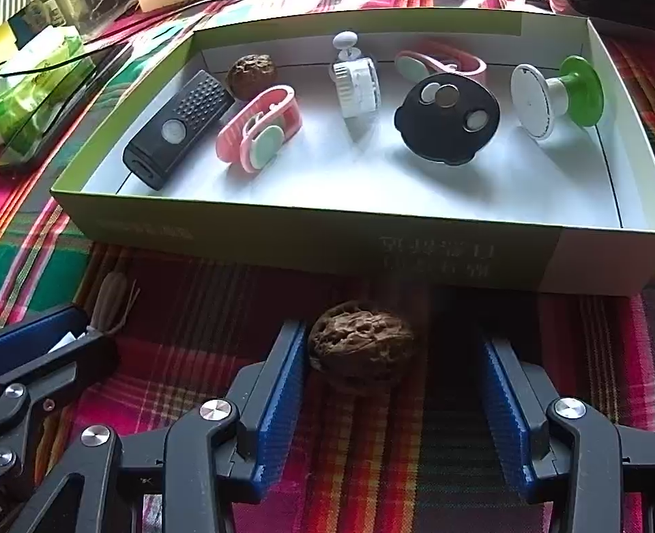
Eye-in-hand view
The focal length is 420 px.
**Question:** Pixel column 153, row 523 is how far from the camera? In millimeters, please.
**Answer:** ~112 mm

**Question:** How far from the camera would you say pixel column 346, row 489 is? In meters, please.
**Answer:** ~0.110 m

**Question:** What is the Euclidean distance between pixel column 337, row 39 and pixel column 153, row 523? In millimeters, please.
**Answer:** ~222 mm

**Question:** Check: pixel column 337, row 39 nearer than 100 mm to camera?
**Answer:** no

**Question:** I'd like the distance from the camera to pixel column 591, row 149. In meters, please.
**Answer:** ~0.154 m

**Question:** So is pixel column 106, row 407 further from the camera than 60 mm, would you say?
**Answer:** yes

